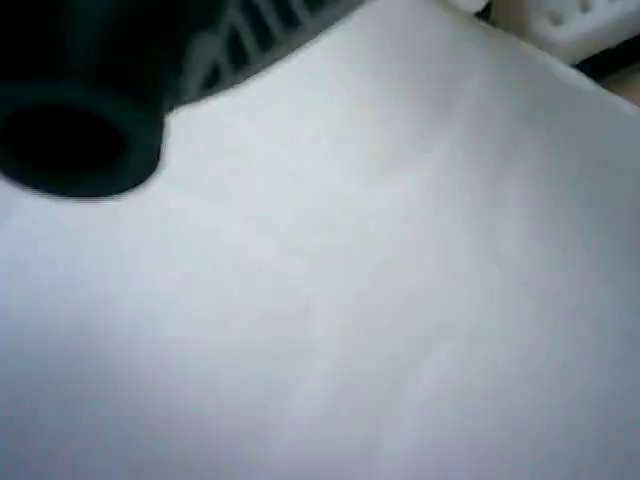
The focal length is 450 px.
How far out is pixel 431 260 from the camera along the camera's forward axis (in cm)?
19.3

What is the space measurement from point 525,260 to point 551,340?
46 mm

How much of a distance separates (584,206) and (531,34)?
0.233ft

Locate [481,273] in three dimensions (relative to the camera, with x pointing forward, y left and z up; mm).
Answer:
(195, -72, -17)

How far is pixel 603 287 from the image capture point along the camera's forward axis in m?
0.196

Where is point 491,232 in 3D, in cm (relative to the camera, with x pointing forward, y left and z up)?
(18.7, -7.3, 0.0)

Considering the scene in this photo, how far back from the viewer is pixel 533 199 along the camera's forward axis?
18.0cm

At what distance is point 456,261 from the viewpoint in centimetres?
19.3

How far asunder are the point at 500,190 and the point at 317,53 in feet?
0.287

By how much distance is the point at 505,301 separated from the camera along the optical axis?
7.90 inches

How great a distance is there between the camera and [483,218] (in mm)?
184

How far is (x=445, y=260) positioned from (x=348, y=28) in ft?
0.328

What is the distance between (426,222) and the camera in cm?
18.6

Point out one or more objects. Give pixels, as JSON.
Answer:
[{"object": "black sleeve", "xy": [80, 130]}]

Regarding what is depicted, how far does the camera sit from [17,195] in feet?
0.615
